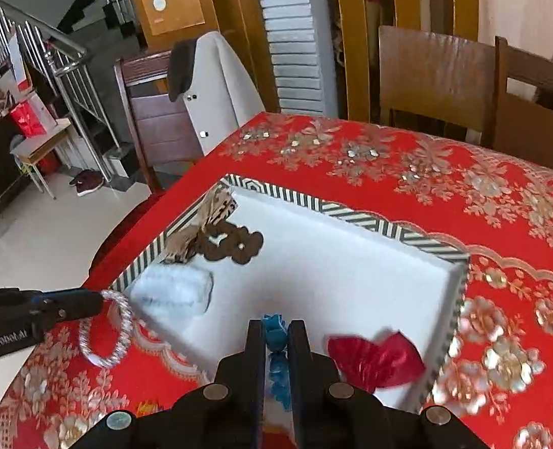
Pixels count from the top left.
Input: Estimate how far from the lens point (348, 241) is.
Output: It's roughly 0.352 m from the lens.
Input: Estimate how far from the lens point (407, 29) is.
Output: It's roughly 0.714 m from the lens.
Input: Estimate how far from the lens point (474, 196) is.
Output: It's roughly 0.381 m from the lens.
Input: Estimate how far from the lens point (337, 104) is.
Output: It's roughly 1.186 m from the lens.
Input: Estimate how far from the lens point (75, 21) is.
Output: It's roughly 2.720 m from the lens.
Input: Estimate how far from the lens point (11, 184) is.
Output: It's roughly 2.331 m from the lens.
